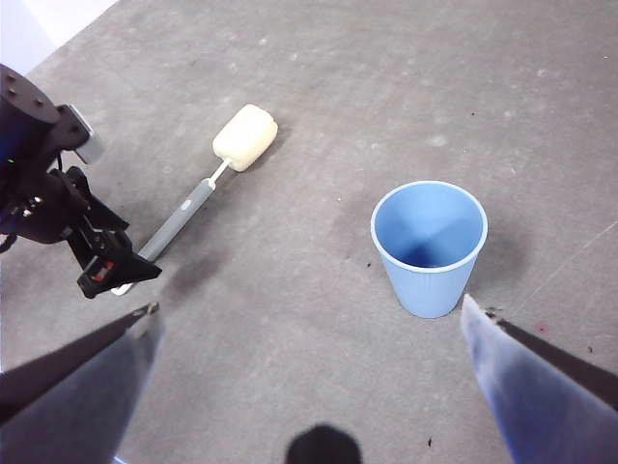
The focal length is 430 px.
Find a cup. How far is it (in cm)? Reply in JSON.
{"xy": [428, 222], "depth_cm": 36.5}
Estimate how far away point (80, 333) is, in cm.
45.7
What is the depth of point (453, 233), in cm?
35.6
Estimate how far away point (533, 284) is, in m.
0.386
